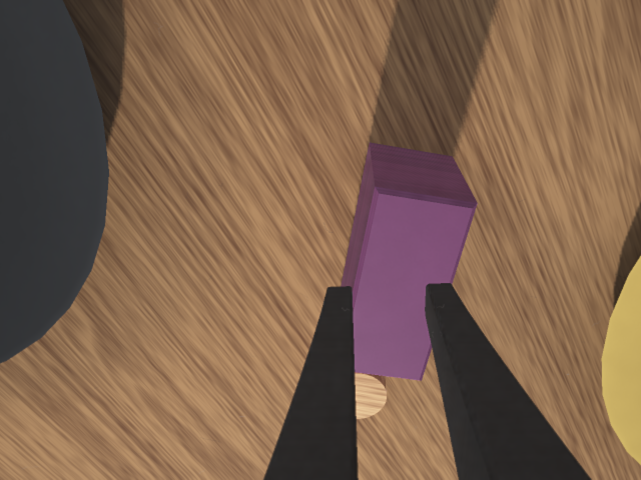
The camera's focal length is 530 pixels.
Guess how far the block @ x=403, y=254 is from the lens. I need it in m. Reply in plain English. Measured from the camera, the block @ x=403, y=254 is 0.16m away.
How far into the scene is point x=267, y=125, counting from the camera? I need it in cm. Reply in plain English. Along the camera's viewing axis, point x=267, y=125 is 18cm out.
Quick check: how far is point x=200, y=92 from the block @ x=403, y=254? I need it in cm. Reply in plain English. Taking depth into account, point x=200, y=92 and the block @ x=403, y=254 are 9cm apart.
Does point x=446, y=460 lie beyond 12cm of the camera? Yes
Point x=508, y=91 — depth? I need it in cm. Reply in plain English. The distance between the lens and point x=508, y=91 is 17cm.
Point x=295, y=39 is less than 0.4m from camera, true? Yes
